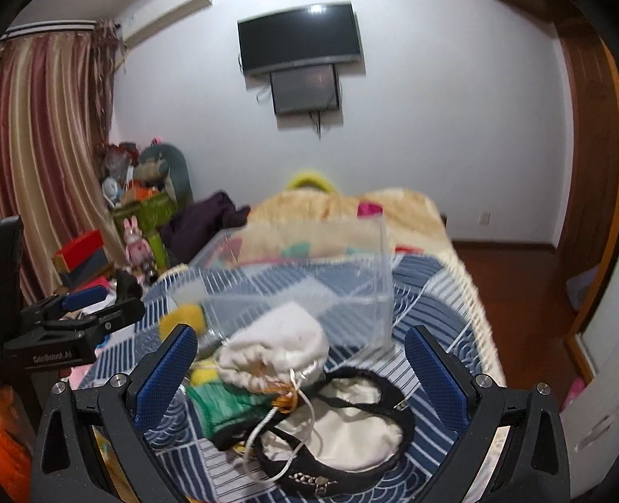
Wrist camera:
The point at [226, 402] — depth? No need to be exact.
6 inches
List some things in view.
In view are a bed, a clear plastic bin, a white cloth bag, a black-trimmed bag, striped curtains, a wall screen and a pink rabbit figure.
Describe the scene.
A bedroom with a bed under a blue and white patterned cover, holding a clear plastic bin and some soft bags and cloth items. A screen is mounted high on the pale wall, and striped curtains hang on the left. Black gripper parts with blue pads show at the edges of the view.
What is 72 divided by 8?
It's 9.
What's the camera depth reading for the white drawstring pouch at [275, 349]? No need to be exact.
6 inches
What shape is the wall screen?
The screen on the wall is a wide rectangle.
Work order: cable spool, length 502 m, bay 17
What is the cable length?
502 m
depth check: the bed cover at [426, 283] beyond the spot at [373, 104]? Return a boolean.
False
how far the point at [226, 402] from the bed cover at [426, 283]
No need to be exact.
10 inches
